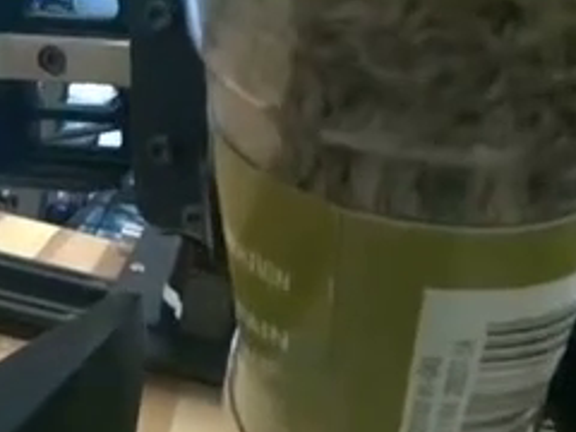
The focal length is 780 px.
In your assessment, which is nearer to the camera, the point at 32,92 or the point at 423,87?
the point at 423,87

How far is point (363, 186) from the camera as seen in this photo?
0.061m

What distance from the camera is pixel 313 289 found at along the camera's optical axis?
2.76 inches

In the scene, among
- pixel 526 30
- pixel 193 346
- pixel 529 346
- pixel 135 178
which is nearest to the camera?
pixel 526 30

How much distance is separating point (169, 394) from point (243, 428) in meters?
0.378

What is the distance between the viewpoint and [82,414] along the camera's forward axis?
8.0 centimetres

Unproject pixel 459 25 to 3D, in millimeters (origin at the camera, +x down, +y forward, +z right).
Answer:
(-12, 50, 11)

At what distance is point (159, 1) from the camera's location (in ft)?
0.454

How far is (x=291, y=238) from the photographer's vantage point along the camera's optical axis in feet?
0.223

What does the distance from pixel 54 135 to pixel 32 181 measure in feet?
0.037

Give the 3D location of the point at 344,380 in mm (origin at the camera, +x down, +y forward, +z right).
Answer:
(16, 76, 5)

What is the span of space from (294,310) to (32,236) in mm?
586

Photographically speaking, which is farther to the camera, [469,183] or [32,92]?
[32,92]

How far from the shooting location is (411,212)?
0.061 m

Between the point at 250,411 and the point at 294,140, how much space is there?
1.61 inches

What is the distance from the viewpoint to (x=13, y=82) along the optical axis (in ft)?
0.544

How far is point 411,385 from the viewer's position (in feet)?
0.244

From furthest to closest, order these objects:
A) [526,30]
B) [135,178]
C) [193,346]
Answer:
1. [193,346]
2. [135,178]
3. [526,30]

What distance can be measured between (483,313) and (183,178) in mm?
89

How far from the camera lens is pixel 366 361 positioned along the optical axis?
0.240 ft

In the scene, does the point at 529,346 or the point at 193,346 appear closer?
the point at 529,346

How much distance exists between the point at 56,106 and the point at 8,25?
2.0 centimetres

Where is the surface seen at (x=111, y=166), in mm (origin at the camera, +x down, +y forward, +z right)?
(-11, 172, -39)
